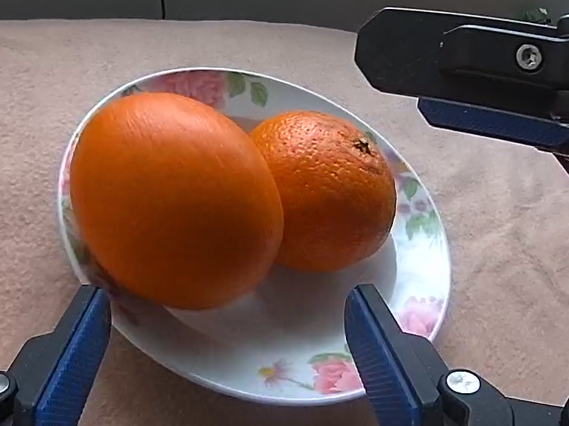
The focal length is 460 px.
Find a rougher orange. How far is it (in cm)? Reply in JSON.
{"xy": [327, 194], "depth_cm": 16.8}
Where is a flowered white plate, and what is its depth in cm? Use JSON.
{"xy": [424, 298], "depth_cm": 18.3}
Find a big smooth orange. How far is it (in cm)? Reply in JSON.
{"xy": [174, 201], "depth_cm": 13.0}
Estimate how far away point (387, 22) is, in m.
0.091
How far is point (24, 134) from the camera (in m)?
0.217
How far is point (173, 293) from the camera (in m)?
0.138
